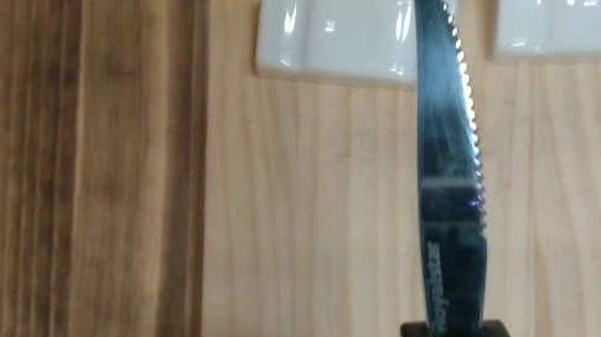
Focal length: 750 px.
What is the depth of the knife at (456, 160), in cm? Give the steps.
True size ≈ 1.4 cm
Edges: (418, 162), (478, 159)
Size in pixels = sqrt((478 - 418)^2 + (162 - 159)^2) = 60 px
Depth = focal length * true size / size in pixels = 750 * 1.4 / 60 = 17.5 cm
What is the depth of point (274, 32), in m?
0.394
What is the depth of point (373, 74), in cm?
38.9
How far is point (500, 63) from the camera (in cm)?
39.3
